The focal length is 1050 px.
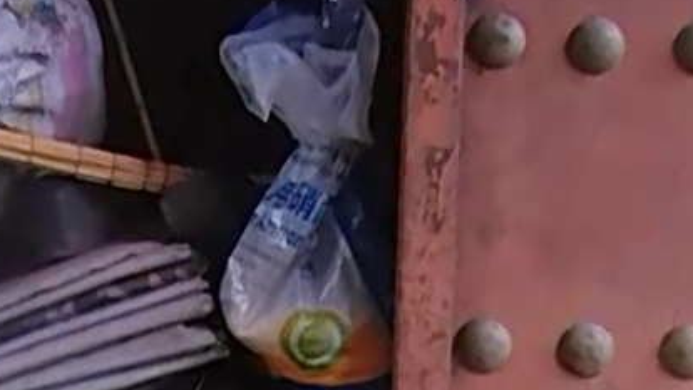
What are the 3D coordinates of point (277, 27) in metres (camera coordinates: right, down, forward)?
(-0.096, -0.231, 1.450)

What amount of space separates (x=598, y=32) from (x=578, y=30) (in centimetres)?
3.9

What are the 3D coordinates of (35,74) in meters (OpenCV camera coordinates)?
(-0.438, -0.170, 1.477)

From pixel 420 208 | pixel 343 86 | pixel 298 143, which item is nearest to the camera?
pixel 420 208

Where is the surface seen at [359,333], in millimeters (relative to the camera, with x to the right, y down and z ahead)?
(16, 180, 1347)

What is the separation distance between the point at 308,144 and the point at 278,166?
2.01 inches

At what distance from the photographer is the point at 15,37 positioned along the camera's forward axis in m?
1.475

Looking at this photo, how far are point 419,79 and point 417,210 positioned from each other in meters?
0.146

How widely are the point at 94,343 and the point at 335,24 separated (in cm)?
54.0

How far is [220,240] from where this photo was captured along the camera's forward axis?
1.518m

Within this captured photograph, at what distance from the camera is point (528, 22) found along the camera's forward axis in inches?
48.00

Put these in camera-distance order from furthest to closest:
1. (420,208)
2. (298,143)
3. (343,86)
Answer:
(298,143)
(343,86)
(420,208)

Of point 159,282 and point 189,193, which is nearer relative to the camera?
point 159,282

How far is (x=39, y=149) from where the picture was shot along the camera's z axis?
1460 millimetres

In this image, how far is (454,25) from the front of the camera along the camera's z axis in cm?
112.9

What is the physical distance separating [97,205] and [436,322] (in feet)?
1.899

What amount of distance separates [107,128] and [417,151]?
629mm

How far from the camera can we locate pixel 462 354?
48.70 inches

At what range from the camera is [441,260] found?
1171 millimetres

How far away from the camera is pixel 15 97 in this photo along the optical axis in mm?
1458

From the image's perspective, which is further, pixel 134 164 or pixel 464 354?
pixel 134 164

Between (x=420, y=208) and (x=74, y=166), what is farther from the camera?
(x=74, y=166)

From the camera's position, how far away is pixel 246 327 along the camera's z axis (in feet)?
4.486
